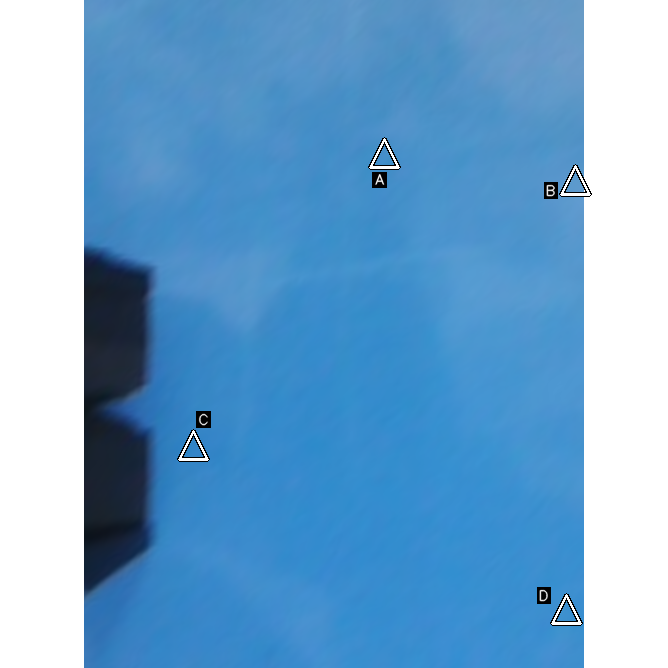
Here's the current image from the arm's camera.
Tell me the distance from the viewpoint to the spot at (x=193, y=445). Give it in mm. 126
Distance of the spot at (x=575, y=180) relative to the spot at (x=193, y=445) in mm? 51
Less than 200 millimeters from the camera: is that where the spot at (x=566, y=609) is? yes
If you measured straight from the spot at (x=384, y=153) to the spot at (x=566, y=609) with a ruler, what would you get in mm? 53
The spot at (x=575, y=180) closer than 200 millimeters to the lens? yes
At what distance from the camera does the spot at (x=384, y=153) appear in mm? 128
